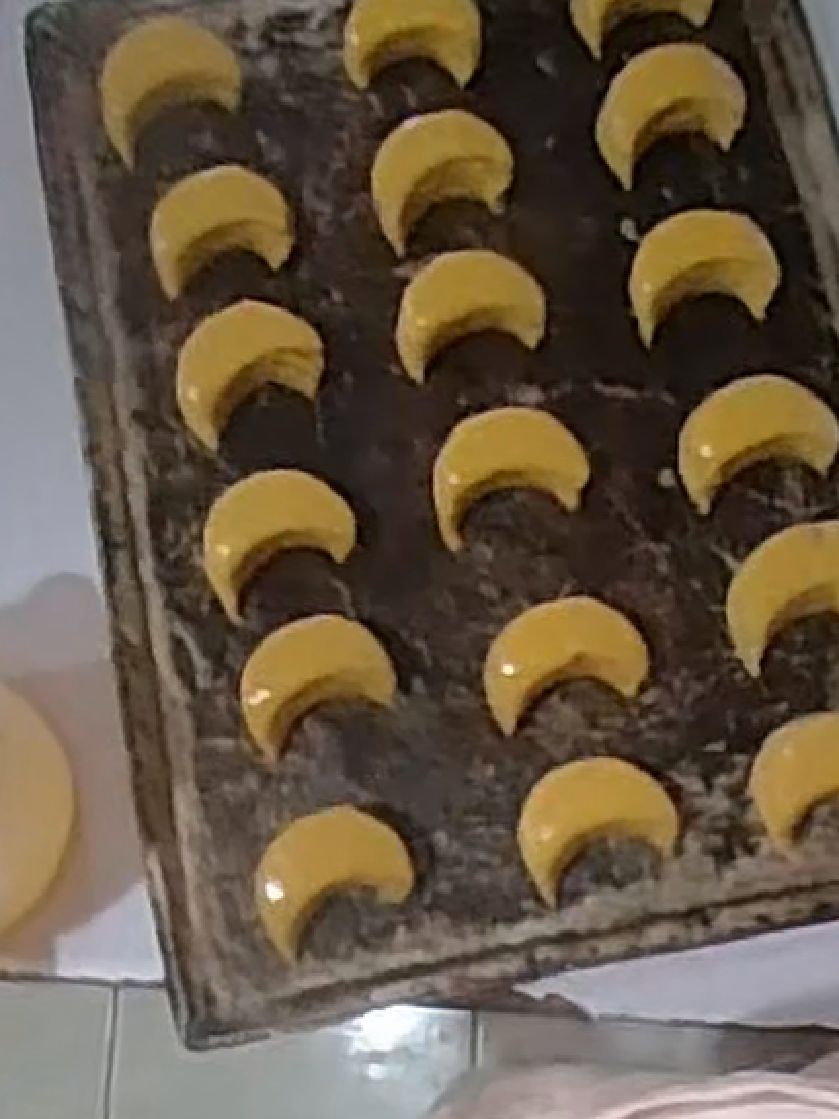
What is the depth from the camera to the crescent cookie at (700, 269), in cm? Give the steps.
Opposite edges: (627, 289), (777, 254)
Physical span across the line of sight: about 6.3 cm
Span in pixels = sqrt((777 - 627)^2 + (289 - 254)^2) = 154 px
Focal length: about 1600 px
Distance from the camera = focal length * physical span / span in pixels = 1600 * 6.3 / 154 = 65.5 cm
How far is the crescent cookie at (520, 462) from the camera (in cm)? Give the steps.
Opposite edges: (432, 499), (583, 447)
Physical span across the line of sight: about 6.4 cm
Span in pixels = sqrt((583 - 432)^2 + (499 - 447)^2) = 160 px
Distance from the camera = focal length * physical span / span in pixels = 1600 * 6.4 / 160 = 64.0 cm
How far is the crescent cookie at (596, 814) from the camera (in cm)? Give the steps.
Opposite edges: (520, 856), (667, 792)
Physical span across the line of sight: about 6.0 cm
Span in pixels = sqrt((667 - 520)^2 + (856 - 792)^2) = 160 px
Distance from the camera = focal length * physical span / span in pixels = 1600 * 6.0 / 160 = 60.0 cm
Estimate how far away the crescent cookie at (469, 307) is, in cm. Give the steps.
Opposite edges: (397, 316), (545, 316)
Physical span across the line of sight: about 6.1 cm
Span in pixels = 545 - 397 = 148 px
Distance from the camera = focal length * physical span / span in pixels = 1600 * 6.1 / 148 = 65.9 cm
